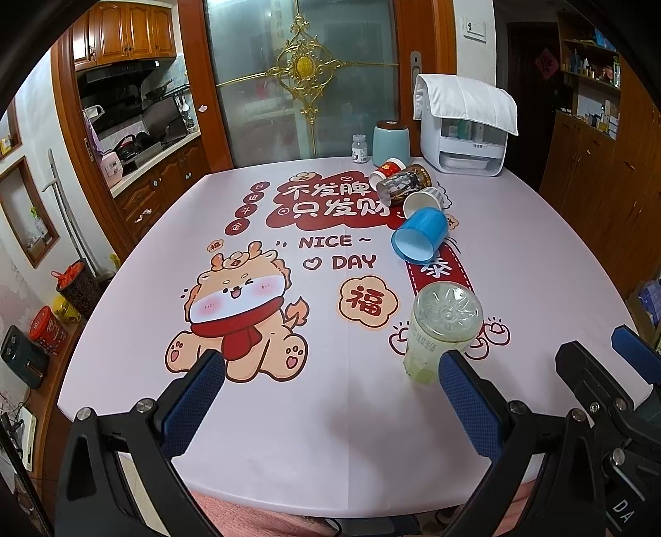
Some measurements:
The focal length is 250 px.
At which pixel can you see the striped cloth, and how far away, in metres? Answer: no striped cloth visible
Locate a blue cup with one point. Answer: [419, 241]
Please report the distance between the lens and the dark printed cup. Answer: 0.480 m
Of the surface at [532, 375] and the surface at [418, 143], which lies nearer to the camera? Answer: the surface at [532, 375]
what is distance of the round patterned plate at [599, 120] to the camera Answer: round patterned plate not visible
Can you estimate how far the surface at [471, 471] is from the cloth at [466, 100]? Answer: 0.761 m
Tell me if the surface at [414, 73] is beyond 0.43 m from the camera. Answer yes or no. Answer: yes
